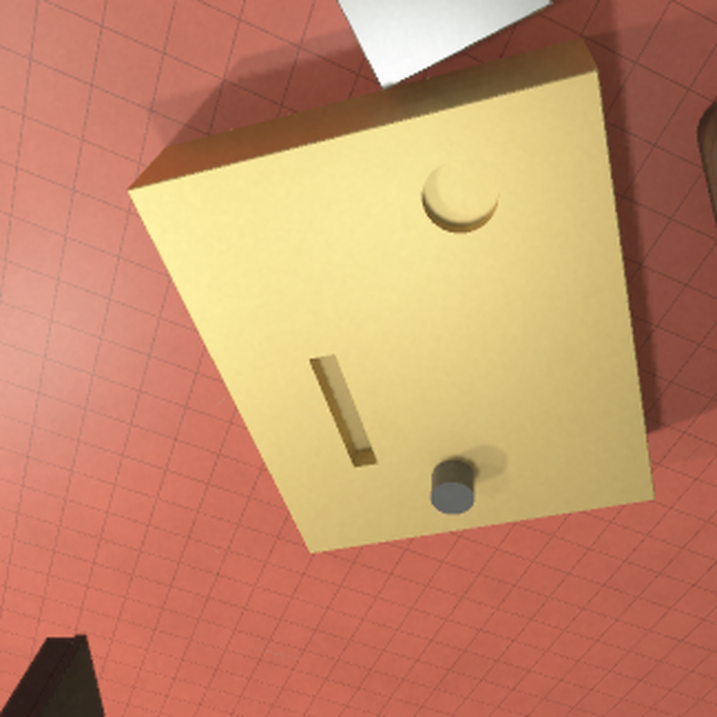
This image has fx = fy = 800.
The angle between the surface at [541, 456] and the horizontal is 0°.
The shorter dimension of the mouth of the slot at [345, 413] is 1.1 cm.
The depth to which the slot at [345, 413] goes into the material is 1.0 cm.
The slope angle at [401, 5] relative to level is 0°.
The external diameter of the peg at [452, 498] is 1.8 cm.
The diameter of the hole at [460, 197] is 2.5 cm.
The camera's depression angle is 56°.
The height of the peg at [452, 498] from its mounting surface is 1.4 cm.
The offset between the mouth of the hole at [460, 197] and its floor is 0.5 cm.
